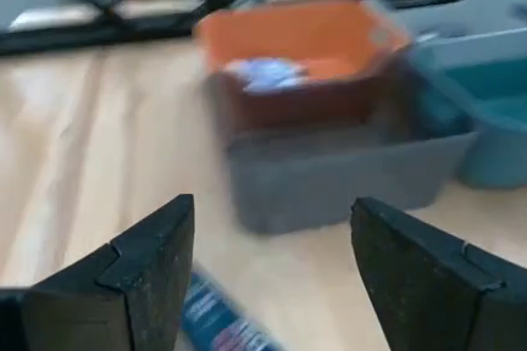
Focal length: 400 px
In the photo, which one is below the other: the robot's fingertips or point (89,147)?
the robot's fingertips
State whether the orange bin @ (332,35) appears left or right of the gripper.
right
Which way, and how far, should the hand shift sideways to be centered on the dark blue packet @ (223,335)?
1.7 centimeters left
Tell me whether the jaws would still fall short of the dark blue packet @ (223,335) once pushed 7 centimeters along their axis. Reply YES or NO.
YES
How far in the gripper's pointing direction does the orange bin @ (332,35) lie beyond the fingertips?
42.0 centimeters
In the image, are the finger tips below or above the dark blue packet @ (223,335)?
above
